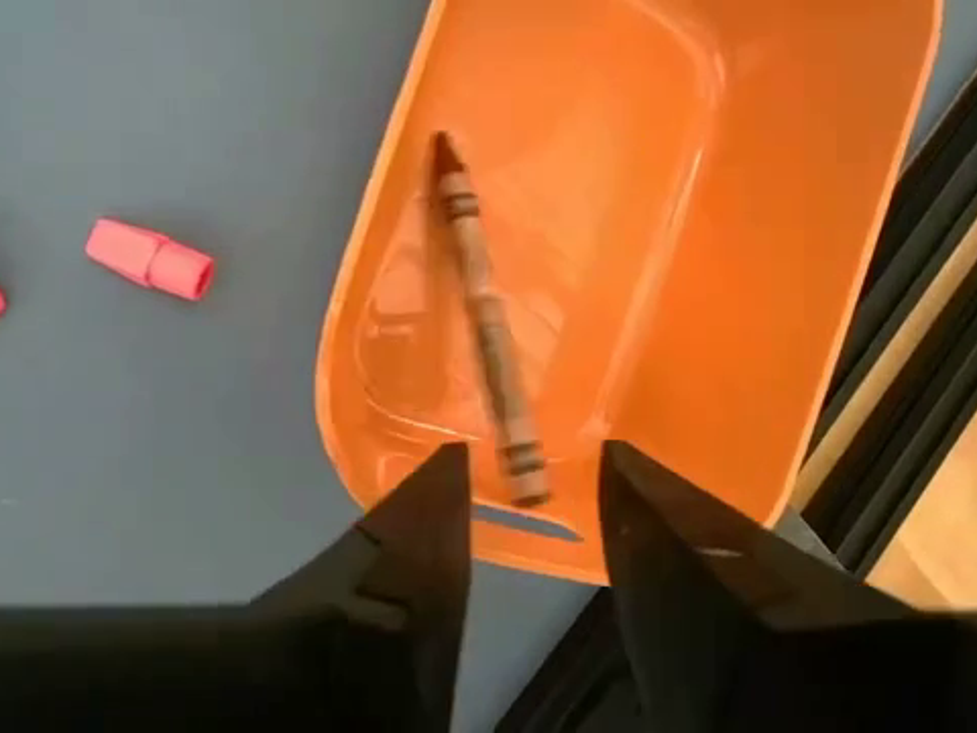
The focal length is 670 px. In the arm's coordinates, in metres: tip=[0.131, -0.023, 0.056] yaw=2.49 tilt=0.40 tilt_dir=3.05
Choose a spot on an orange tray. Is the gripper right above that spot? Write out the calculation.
Orange tray: pixel (784, 227)
Going straight down, the gripper lands at: (434, 399)
Offset right in the image ≈ 0.081 m
Offset up in the image ≈ 0.043 m
Image right, in the arm's axes = (cos(yaw), sin(yaw)) = (cos(2.49), sin(2.49)) = (-0.795, 0.606)
Image up, in the arm's axes = (-sin(yaw), cos(yaw)) = (-0.606, -0.795)
Move = offset right × image right + offset up × image up = 0.081 × (-0.795, 0.606) + 0.043 × (-0.606, -0.795) = (-0.090, 0.015) m
New position = tip + move = (0.131, -0.023) + (-0.090, 0.015) = (0.041, -0.008) m
Length of the move = √((-0.090)² + 0.015²) = 0.091 m
Lined up (within 0.02 m)? 0.091 ≥ 0.02, so no
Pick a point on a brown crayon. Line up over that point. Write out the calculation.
Brown crayon: pixel (483, 314)
Going straight down, the gripper lands at: (434, 399)
Offset right in the image ≈ 0.010 m
Offset up in the image ≈ 0.021 m
Image right, in the arm's axes = (cos(yaw), sin(yaw)) = (cos(2.49), sin(2.49)) = (-0.795, 0.606)
Image up, in the arm's axes = (-sin(yaw), cos(yaw)) = (-0.606, -0.795)
Move = offset right × image right + offset up × image up = 0.010 × (-0.795, 0.606) + 0.021 × (-0.606, -0.795) = (-0.021, -0.011) m
New position = tip + move = (0.131, -0.023) + (-0.021, -0.011) = (0.110, -0.034) m
Length of the move = √((-0.021)² + (-0.011)²) = 0.024 m
Lined up to begin with (within 0.02 m)? 0.024 ≥ 0.02, so no
